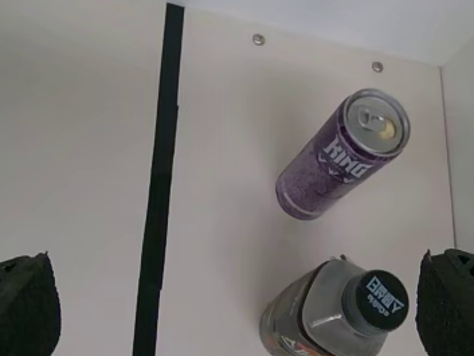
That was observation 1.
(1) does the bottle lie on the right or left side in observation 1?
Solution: Right.
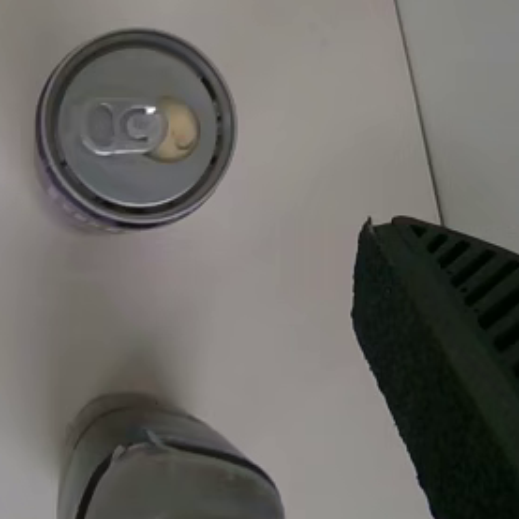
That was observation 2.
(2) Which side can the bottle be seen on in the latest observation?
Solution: Left.
